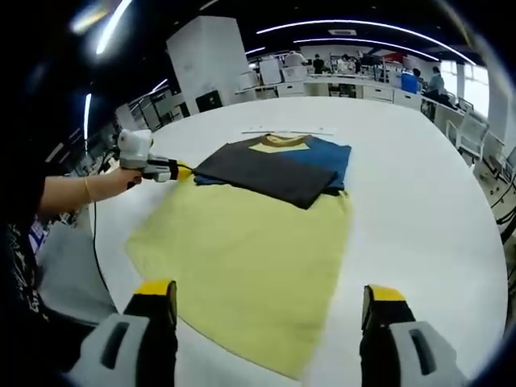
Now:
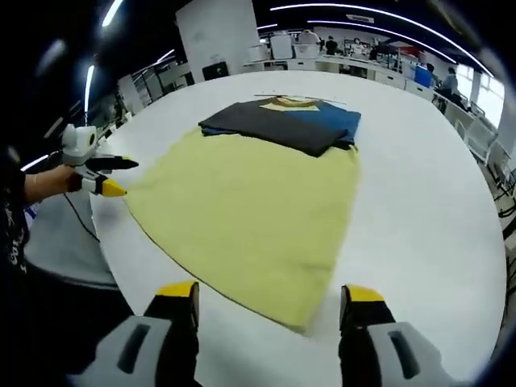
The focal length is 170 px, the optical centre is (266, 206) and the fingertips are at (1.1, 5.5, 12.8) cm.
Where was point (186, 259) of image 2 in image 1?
[188, 313]
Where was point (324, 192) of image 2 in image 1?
[312, 249]
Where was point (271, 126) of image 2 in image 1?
[260, 173]
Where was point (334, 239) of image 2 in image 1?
[323, 297]
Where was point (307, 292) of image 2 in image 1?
[300, 348]
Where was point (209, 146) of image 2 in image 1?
[201, 199]
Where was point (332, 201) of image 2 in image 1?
[323, 259]
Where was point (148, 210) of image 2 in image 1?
[149, 265]
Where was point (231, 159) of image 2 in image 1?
[222, 215]
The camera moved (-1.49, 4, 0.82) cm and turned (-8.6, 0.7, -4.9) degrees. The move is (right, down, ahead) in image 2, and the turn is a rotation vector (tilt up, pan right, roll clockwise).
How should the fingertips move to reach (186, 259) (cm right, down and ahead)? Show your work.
In image 1: (188, 313)
Lens distortion: too large to triangulate
Depth ≈ 14.8 cm
Right of the camera ≈ -7.9 cm
Down from the camera ≈ 5.2 cm
From the fingertips = (right, down, depth) - fingertips = (-7.9, 5.2, 14.8) - (1.1, 5.5, 12.8) = (-9.0, -0.3, 2.0) cm
Between the fingers? no
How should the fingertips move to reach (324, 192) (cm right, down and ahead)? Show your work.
In image 1: (312, 249)
Lens distortion: too large to triangulate
Depth ≈ 17.4 cm
Right of the camera ≈ 6.1 cm
Down from the camera ≈ -1.5 cm
From the fingertips = (right, down, depth) - fingertips = (6.1, -1.5, 17.4) - (1.1, 5.5, 12.8) = (5.0, -7.0, 4.6) cm
Between the fingers? no
